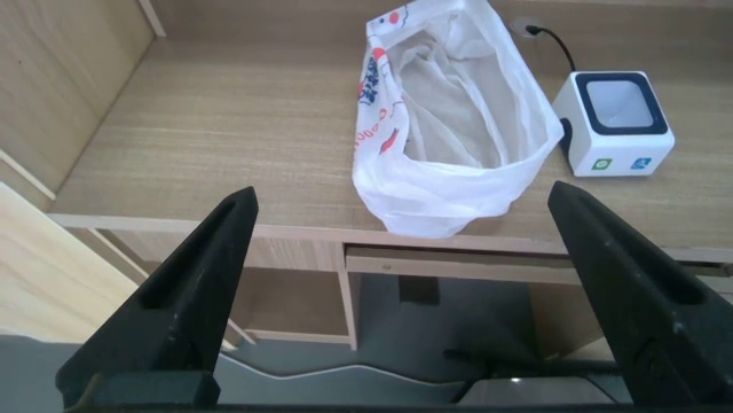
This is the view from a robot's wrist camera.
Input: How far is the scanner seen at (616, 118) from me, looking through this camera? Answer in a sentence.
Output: The distance from the camera to the scanner seen at (616, 118) comes out to 39.5 cm.
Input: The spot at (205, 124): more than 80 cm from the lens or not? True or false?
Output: False
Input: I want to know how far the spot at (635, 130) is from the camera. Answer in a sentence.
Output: In camera coordinates, the spot at (635, 130) has a depth of 38.8 cm.
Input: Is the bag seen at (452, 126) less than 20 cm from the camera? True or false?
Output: False
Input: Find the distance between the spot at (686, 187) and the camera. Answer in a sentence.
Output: Measured from the camera, the spot at (686, 187) is 42.4 cm away.
